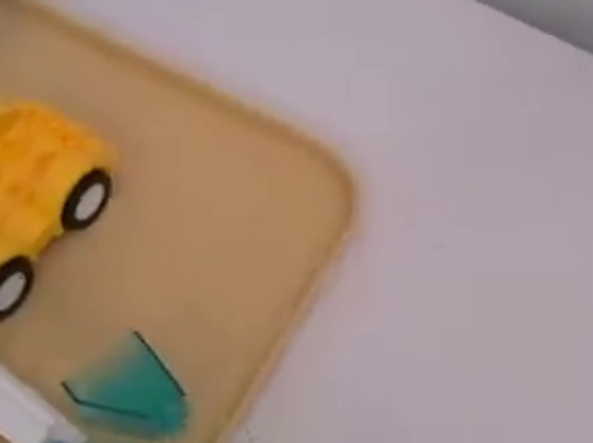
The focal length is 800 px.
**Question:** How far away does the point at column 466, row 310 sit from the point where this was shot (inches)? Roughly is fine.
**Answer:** 13 inches.

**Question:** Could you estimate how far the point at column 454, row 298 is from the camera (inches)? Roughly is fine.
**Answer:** 13 inches.

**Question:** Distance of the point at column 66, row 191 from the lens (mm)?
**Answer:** 321 millimeters.

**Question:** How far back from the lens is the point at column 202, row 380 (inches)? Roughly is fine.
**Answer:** 12 inches.

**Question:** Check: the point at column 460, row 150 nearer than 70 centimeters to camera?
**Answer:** Yes.

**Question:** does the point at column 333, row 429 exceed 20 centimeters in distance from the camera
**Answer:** Yes.

